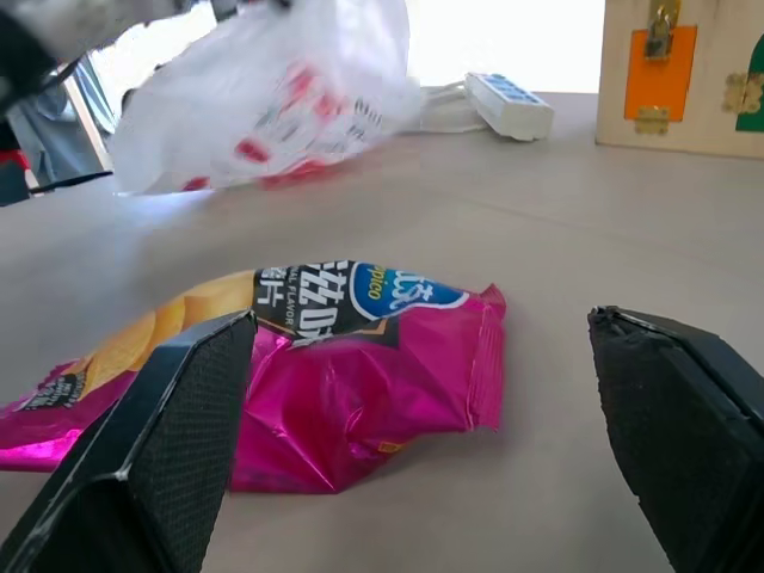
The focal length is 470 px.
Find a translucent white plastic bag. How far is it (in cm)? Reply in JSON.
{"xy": [284, 92], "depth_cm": 38.1}
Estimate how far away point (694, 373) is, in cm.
6.8
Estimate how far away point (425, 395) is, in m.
0.15
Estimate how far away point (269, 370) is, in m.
0.18
